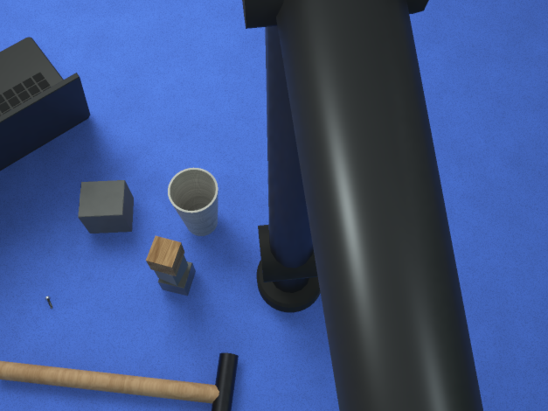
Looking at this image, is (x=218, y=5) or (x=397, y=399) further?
(x=218, y=5)

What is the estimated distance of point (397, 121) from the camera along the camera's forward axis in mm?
241

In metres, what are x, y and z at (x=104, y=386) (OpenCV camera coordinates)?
(-0.231, 0.246, 0.842)

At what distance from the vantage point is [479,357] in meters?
0.88

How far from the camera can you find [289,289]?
871 millimetres

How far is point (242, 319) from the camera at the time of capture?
2.962 ft

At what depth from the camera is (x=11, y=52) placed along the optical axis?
3.601 feet

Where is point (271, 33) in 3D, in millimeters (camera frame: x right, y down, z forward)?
(-1, -91, 328)

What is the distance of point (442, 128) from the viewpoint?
1038 millimetres

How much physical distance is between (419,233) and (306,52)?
8.5 centimetres

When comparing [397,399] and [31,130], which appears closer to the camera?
[397,399]

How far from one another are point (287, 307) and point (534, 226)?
1.350 ft

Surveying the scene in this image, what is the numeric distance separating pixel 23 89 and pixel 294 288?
591mm

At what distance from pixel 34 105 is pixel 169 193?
8.63 inches

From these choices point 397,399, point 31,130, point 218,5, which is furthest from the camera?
point 218,5

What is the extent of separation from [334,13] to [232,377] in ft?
2.24

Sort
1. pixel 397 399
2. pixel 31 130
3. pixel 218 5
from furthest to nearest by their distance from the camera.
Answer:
pixel 218 5 → pixel 31 130 → pixel 397 399

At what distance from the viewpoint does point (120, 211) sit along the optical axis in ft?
2.98

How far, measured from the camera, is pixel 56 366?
2.876 ft

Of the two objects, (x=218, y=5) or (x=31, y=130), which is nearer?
(x=31, y=130)

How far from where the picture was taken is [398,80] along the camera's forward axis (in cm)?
24.5

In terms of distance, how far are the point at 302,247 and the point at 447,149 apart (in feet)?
1.44

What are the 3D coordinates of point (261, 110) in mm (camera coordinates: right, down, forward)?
(-21, -162, 1056)
